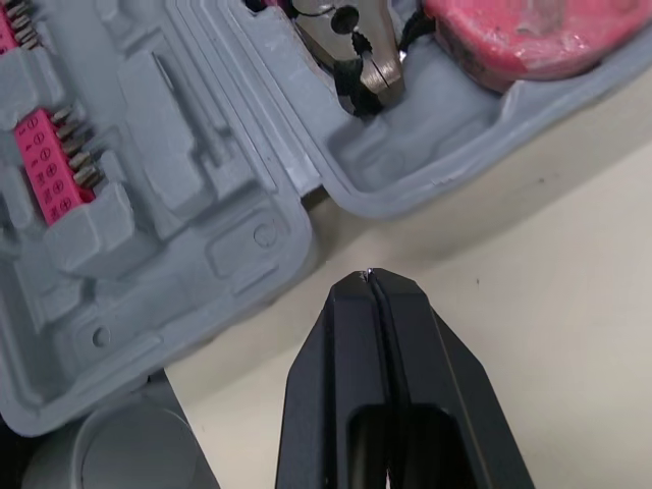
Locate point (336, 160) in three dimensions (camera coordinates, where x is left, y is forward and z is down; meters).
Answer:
(-0.002, 0.121, -0.026)

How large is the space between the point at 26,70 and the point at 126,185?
66 mm

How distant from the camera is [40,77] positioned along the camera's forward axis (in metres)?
0.152

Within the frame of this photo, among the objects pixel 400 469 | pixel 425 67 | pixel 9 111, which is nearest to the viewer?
pixel 400 469

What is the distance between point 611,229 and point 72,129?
18.6 centimetres

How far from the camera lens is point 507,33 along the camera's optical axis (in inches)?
4.17

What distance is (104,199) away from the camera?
13.4 cm

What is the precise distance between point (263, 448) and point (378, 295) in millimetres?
76

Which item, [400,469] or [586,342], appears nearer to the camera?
[400,469]

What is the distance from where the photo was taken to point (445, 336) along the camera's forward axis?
0.071m

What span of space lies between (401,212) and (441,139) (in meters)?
0.029

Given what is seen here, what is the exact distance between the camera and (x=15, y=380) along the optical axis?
13.1 cm

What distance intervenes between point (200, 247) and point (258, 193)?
2.6 centimetres

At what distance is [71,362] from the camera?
135 mm

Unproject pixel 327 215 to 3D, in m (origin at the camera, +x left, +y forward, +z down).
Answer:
(0.001, 0.131, -0.010)

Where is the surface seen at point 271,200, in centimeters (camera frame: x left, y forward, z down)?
(1.7, 11.9, -1.3)

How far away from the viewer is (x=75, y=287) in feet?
0.460

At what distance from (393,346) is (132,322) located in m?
0.101

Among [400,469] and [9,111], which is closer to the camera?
[400,469]

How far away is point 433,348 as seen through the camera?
0.066 metres

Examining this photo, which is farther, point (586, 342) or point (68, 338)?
point (68, 338)

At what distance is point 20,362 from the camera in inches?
5.29

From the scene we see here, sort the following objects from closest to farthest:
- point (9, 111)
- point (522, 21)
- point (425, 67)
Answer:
point (522, 21) → point (425, 67) → point (9, 111)
